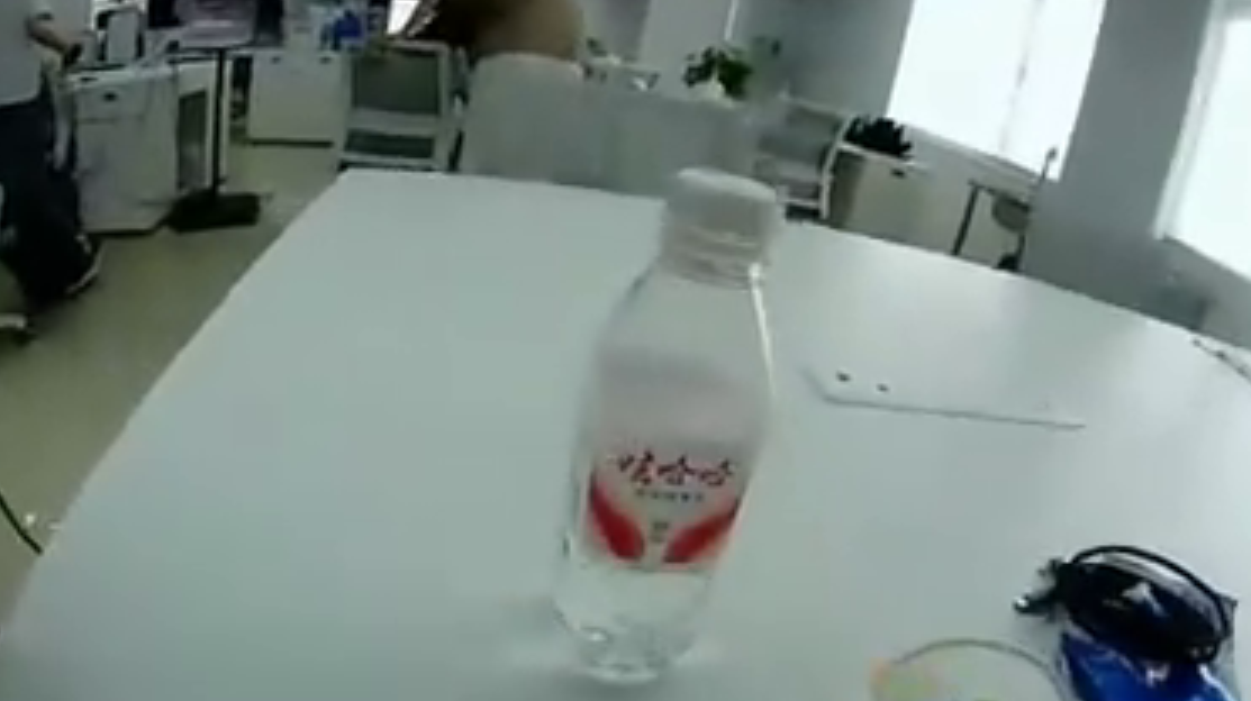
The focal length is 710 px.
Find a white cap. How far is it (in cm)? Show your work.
Location: (723, 217)
Opposite edges: (665, 200), (777, 228)
Span in pixels = √((777 - 665)² + (228 - 200)²) = 115 px
Real span ≈ 3.0 cm
Depth = focal length · real span / span in pixels = 710 · 3.0 / 115 = 18.5 cm
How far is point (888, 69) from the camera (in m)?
4.09
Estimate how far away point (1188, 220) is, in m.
2.15
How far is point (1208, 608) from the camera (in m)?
0.31
